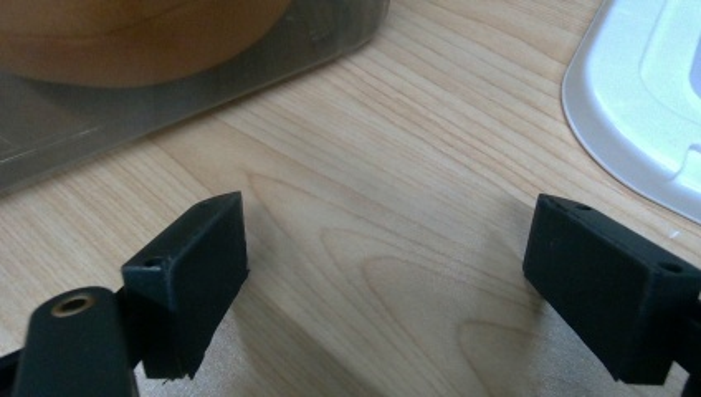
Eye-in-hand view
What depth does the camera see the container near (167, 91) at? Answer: approx. 4.3 in
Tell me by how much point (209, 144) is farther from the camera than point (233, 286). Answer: approx. 1.5 in
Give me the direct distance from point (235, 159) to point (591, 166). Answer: approx. 4.6 in
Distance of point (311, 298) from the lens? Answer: approx. 3.8 in
